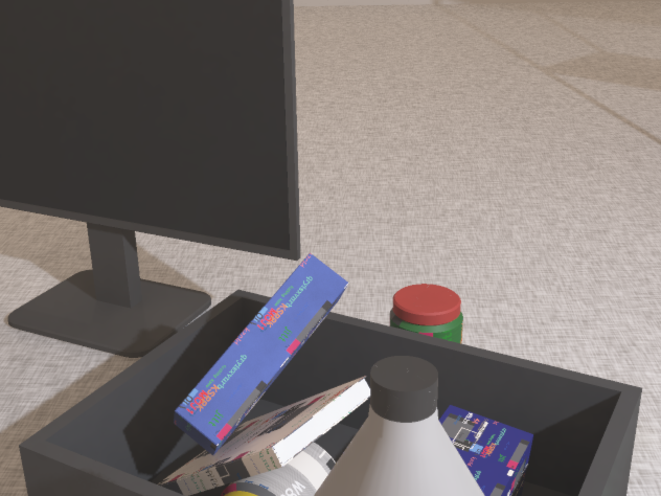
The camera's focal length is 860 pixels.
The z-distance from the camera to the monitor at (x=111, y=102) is 972 mm.
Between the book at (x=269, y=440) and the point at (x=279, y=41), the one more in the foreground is the book at (x=269, y=440).
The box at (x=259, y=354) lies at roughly 705 mm from the camera.
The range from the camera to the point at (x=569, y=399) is 739 mm.
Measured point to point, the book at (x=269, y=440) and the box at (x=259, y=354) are 84 mm apart.
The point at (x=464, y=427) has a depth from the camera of 707 mm.
